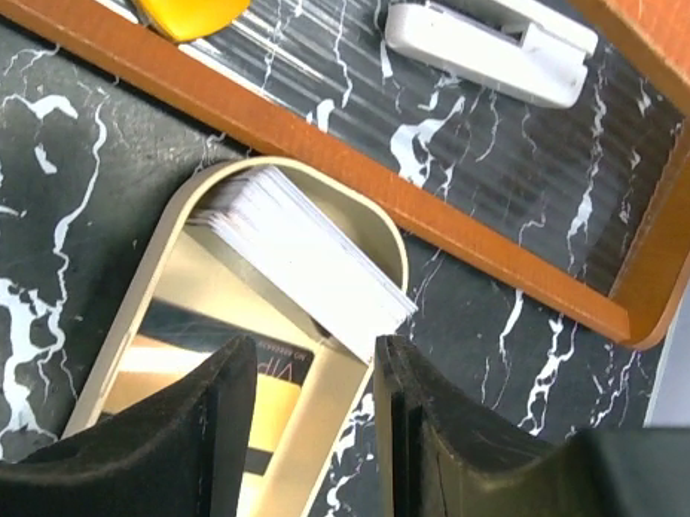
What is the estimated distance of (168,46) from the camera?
0.216m

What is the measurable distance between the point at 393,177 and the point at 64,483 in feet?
0.756

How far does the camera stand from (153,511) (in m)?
0.070

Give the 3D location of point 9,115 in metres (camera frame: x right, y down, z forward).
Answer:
(-0.123, -0.053, 0.215)

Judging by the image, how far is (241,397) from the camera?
122 millimetres

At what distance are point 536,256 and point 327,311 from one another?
0.552 feet

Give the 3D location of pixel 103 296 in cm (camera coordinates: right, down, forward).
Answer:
(-9.9, 1.6, 23.9)

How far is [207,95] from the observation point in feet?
0.724

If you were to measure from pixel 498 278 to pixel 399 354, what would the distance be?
0.622ft

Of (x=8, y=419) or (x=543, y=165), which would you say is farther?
(x=543, y=165)

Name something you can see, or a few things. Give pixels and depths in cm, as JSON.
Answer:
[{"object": "gold oval tray", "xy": [125, 333], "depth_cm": 20.6}]

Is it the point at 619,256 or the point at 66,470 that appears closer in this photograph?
the point at 66,470

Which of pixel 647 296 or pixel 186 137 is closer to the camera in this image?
pixel 186 137

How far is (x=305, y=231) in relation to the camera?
211 mm

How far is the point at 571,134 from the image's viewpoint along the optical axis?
0.336 meters

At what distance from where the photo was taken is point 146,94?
235 mm

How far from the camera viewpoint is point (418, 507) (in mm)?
83
